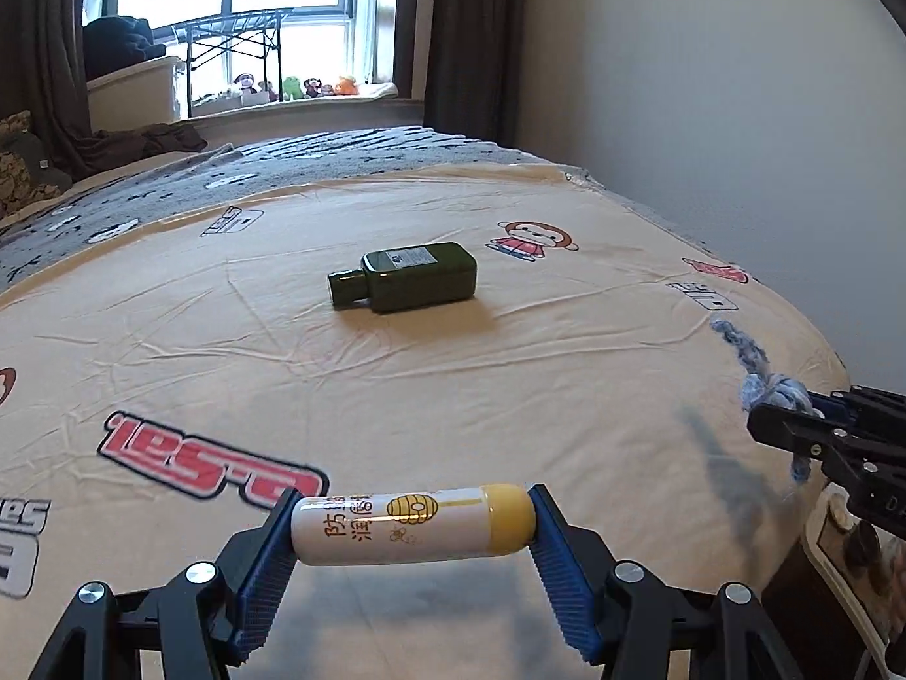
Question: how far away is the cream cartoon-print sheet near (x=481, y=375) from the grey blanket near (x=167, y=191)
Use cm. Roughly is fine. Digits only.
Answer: 70

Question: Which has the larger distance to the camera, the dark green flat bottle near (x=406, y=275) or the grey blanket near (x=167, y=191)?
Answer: grey blanket

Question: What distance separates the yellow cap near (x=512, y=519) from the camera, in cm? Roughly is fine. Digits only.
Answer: 10

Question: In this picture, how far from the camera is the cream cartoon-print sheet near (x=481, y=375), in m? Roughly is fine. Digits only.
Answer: 0.23

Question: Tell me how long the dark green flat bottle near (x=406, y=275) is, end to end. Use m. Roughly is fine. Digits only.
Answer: 0.11

